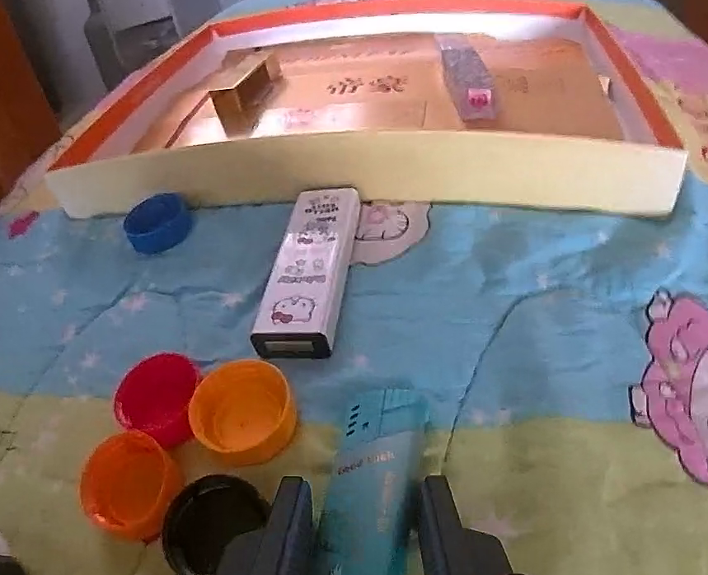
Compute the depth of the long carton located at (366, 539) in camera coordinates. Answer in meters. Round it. 0.10
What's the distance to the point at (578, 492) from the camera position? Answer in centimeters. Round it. 11
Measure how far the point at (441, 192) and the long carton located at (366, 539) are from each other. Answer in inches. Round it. 5
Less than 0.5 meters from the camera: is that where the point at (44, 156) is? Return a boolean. True
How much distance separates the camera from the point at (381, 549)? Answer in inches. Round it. 4
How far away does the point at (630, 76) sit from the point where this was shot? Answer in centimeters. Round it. 23
